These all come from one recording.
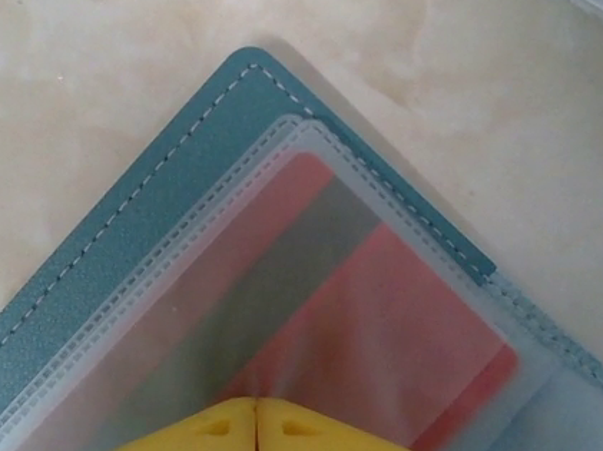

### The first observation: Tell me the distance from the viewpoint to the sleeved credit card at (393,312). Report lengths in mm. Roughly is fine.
approx. 101mm

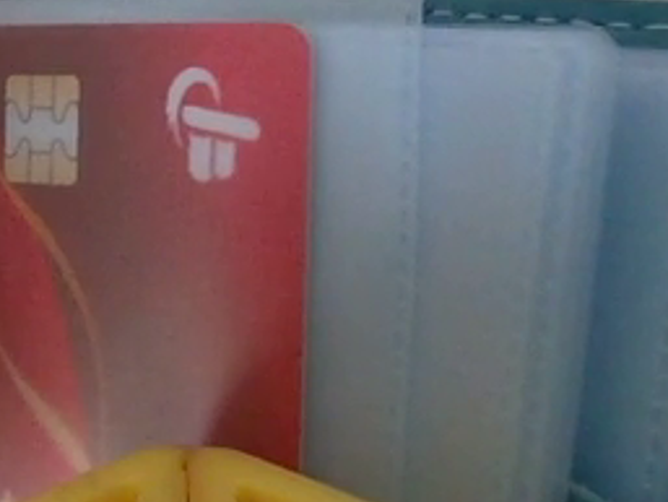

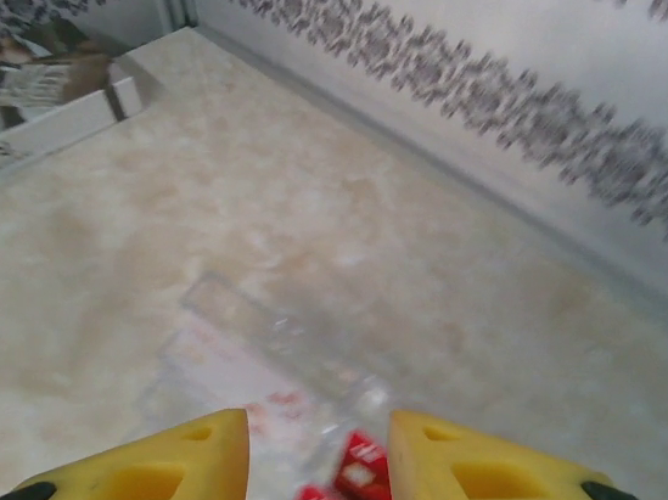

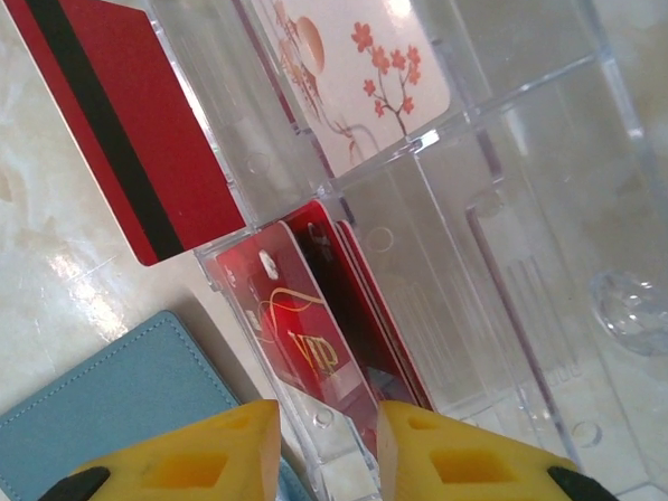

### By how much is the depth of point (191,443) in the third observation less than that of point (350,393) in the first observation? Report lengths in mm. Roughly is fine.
26mm

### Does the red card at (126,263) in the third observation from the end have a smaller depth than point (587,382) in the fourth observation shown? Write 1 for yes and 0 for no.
1

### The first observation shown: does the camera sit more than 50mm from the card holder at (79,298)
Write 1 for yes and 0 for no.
1

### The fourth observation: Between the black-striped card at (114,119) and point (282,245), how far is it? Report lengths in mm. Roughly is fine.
approx. 72mm

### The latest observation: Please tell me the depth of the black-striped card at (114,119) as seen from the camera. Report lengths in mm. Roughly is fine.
approx. 129mm

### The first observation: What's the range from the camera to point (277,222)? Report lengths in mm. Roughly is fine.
approx. 99mm

